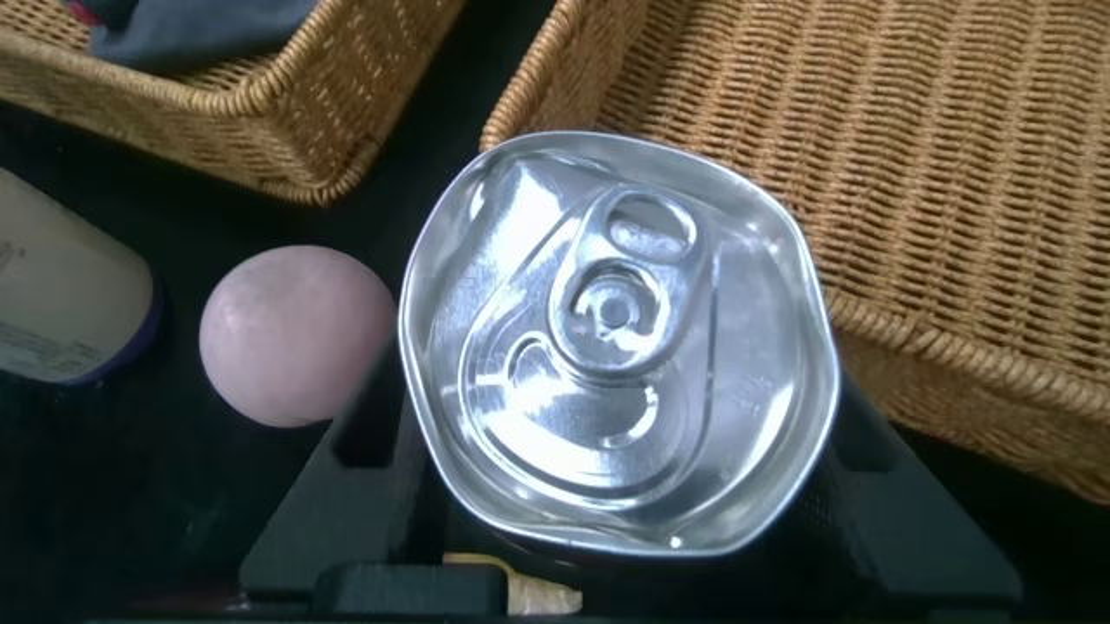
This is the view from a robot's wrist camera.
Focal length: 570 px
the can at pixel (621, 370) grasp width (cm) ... 7.1
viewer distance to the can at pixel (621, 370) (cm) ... 8.7
